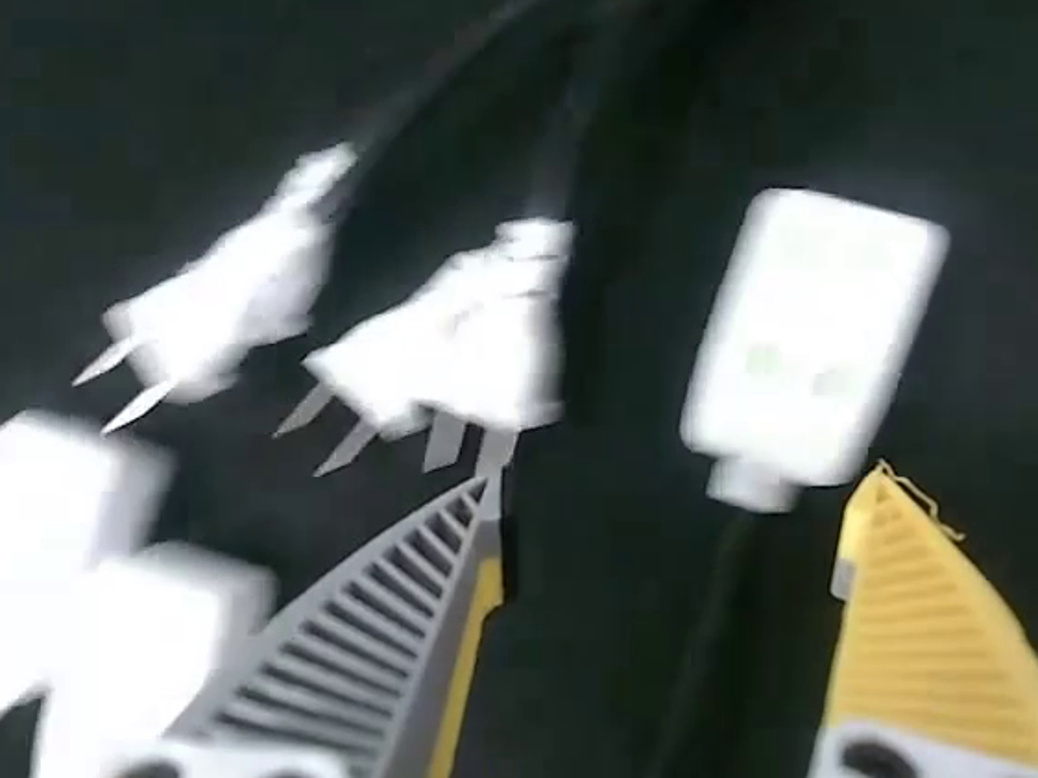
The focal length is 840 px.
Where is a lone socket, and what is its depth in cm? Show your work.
Location: (813, 335)
Edges: (748, 508), (857, 202)
Size in pixels = √((857 - 748)² + (508 - 202)²) = 325 px
True size ≈ 6.2 cm
Distance = focal length · true size / size in pixels = 840 · 6.2 / 325 = 16.0 cm
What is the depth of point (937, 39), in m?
0.18
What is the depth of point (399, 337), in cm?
17.6
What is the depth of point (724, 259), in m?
0.18
